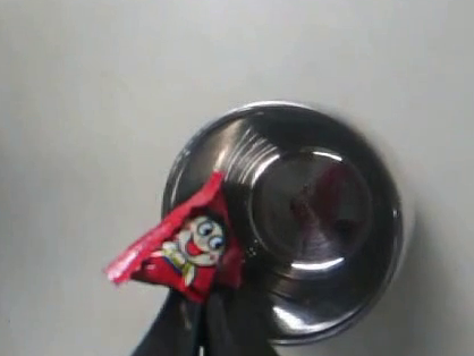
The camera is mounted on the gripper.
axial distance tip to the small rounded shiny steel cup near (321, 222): 0.079 meters
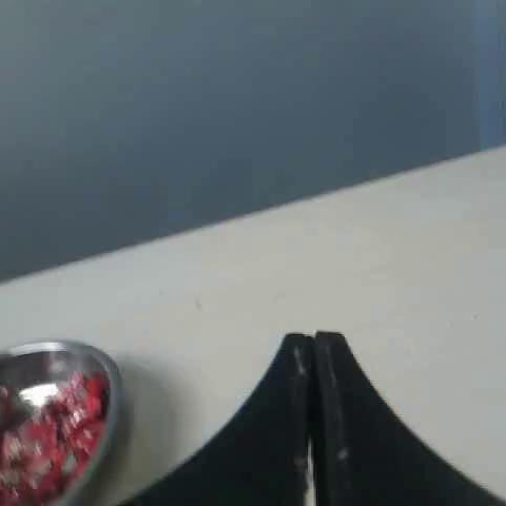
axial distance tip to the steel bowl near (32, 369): 0.269 meters
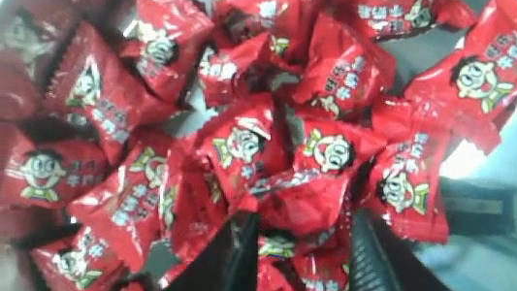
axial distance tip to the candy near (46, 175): 0.032 meters
